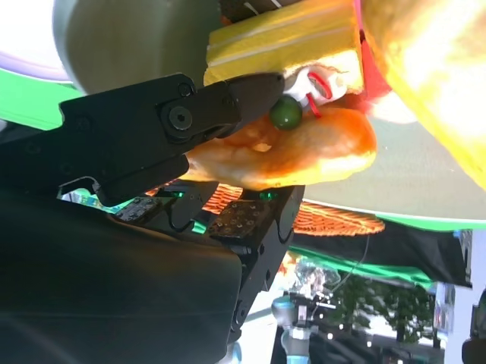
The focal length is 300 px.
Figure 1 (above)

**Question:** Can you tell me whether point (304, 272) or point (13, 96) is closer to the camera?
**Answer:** point (13, 96)

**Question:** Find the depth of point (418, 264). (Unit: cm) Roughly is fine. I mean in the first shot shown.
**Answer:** 95

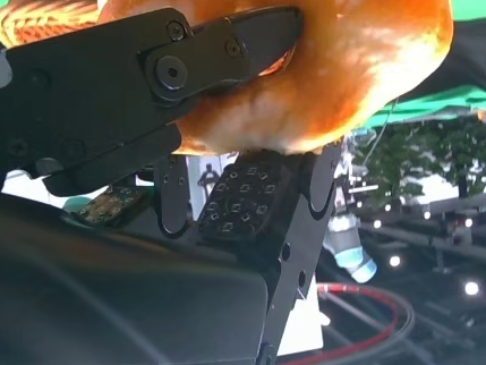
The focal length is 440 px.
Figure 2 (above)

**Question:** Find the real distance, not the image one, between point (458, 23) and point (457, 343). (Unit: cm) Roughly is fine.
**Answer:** 459

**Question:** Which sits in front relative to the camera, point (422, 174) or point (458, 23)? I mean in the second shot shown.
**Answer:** point (458, 23)

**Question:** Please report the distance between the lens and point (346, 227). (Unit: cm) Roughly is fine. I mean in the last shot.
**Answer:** 116

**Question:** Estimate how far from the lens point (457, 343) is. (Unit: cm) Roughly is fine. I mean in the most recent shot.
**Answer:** 462

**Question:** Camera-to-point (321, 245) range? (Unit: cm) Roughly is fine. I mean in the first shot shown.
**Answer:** 90

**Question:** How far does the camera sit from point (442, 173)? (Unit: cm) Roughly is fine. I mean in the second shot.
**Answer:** 445

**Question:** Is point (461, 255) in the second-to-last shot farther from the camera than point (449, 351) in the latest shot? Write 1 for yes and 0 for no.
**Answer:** 0

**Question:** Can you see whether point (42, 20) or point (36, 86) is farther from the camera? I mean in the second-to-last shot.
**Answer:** point (36, 86)

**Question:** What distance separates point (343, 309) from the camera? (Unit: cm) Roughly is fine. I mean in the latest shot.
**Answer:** 617

